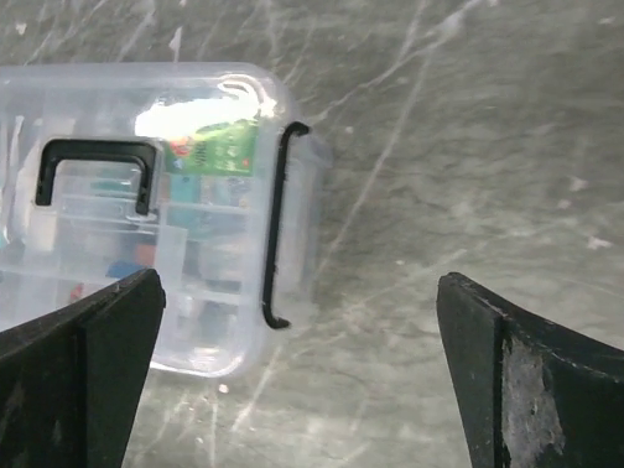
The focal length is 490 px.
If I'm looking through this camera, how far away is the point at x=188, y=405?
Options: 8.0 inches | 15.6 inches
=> 15.6 inches
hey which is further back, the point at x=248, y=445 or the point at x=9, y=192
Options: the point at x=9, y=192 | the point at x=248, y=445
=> the point at x=248, y=445
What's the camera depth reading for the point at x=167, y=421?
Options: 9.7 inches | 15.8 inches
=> 15.8 inches
